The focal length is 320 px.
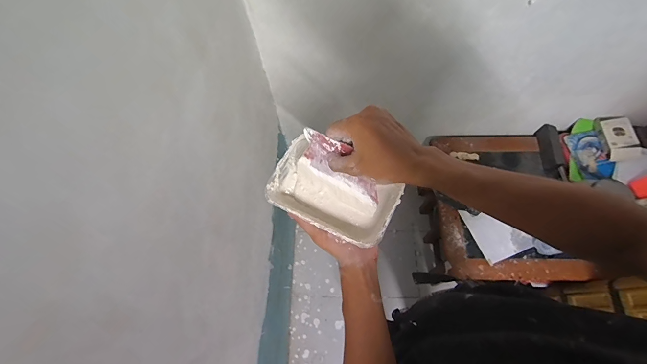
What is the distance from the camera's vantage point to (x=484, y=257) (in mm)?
1026

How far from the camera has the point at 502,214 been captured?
0.342 meters

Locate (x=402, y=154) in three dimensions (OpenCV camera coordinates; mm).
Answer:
(82, -28, 329)

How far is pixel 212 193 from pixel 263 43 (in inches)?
17.72

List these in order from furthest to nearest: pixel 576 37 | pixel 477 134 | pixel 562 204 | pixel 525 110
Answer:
1. pixel 477 134
2. pixel 525 110
3. pixel 576 37
4. pixel 562 204

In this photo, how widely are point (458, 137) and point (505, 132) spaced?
164 millimetres

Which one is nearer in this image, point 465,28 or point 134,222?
point 134,222

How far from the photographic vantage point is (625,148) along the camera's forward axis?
1.040 metres

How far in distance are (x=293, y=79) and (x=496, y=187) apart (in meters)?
0.750

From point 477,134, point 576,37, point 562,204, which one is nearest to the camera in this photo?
point 562,204

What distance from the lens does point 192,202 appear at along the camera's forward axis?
498 mm

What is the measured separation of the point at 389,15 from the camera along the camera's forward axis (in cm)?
73.8

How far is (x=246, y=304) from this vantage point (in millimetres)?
758

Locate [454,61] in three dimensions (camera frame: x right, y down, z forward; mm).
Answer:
(373, -343, 896)

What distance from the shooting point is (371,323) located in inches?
16.17

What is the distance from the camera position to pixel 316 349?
127.6 cm

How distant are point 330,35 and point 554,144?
34.45 inches

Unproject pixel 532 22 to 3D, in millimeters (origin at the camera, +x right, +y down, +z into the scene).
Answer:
(505, -385, 761)

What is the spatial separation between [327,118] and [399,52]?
0.351m

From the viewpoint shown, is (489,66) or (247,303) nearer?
(247,303)

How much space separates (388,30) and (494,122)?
1.959ft

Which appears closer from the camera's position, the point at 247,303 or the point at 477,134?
the point at 247,303

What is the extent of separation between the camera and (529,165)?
1137 mm
